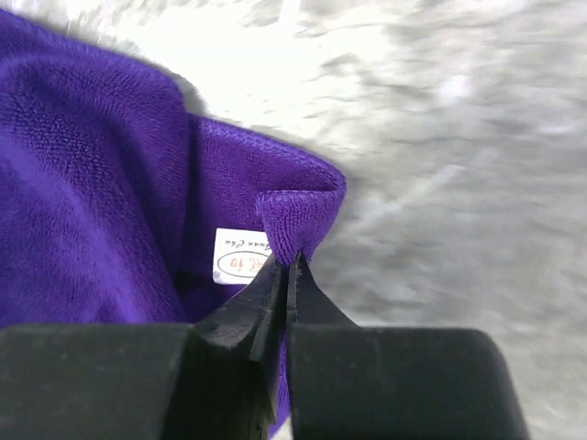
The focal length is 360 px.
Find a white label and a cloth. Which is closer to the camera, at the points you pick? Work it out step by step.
White label: pixel (240, 261), depth ~ 15.4 cm
Cloth: pixel (93, 165), depth ~ 13.2 cm
Depths: 13.2 < 15.4
Closer to the camera: cloth
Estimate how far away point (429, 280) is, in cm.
15.8
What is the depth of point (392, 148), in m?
0.14
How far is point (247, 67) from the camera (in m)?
0.14
